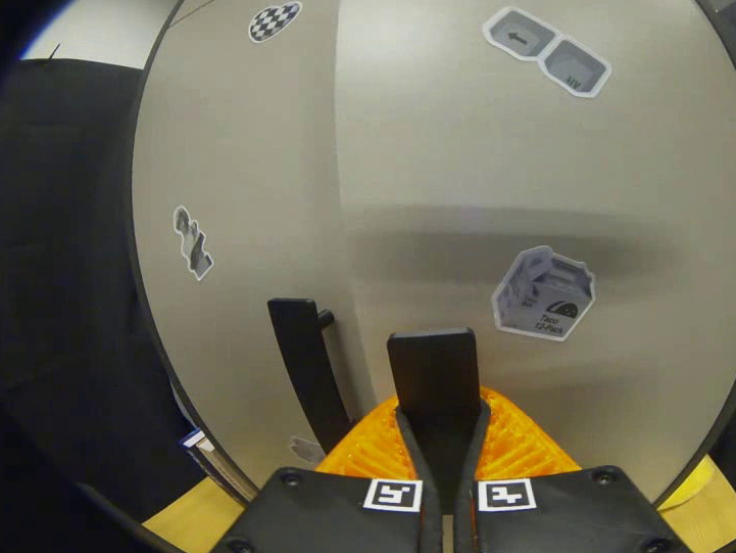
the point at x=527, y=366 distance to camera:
6 in.
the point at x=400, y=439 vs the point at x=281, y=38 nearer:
The point at x=400, y=439.
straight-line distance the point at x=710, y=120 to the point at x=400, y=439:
9 in.
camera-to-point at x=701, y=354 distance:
5 in.
